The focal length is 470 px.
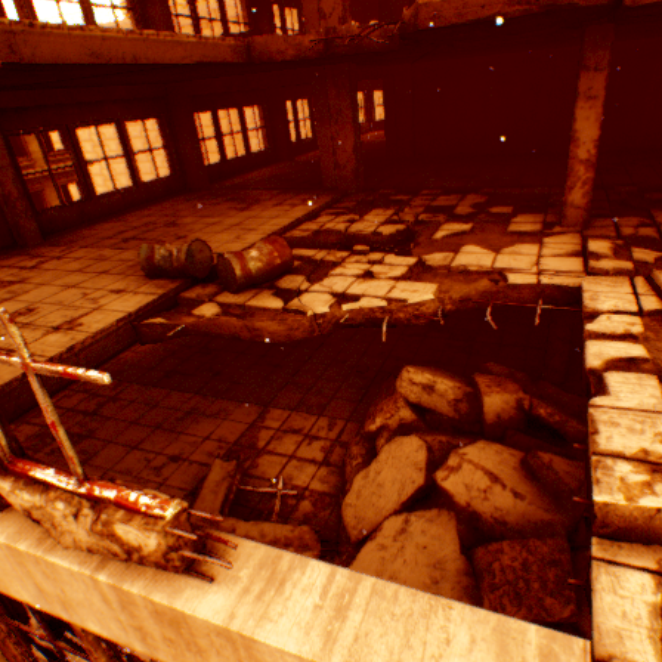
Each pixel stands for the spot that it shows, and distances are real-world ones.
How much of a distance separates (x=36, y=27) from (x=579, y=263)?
6439 millimetres

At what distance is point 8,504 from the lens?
116 inches

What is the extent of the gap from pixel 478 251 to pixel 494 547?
4001 millimetres

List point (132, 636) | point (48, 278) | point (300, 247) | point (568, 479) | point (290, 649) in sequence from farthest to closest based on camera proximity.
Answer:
point (300, 247)
point (48, 278)
point (568, 479)
point (132, 636)
point (290, 649)

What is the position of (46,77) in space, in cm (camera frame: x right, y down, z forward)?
(-366, -328, 640)

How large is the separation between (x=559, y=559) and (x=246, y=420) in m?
5.81

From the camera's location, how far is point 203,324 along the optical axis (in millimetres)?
6026

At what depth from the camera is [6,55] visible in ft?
14.6

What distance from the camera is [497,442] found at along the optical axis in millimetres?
5960

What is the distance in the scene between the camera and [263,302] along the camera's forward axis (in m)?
6.06

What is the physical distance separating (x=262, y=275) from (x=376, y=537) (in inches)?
141

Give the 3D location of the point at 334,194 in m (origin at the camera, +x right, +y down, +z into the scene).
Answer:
(0.13, -3.25, 11.29)

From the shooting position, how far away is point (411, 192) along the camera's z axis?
1110 centimetres

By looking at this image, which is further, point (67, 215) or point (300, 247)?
point (67, 215)

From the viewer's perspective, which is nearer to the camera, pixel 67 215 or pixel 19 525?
pixel 19 525

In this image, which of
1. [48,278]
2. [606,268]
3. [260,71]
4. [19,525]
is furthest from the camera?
[260,71]

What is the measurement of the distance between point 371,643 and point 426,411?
194 inches

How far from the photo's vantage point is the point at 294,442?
803 centimetres

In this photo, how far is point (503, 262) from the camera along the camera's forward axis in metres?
6.27

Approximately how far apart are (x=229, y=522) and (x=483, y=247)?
5261 mm

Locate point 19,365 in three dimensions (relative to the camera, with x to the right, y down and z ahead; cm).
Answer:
(-144, 16, 230)

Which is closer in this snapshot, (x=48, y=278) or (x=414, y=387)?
(x=414, y=387)

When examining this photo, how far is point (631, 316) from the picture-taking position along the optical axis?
4.62 m
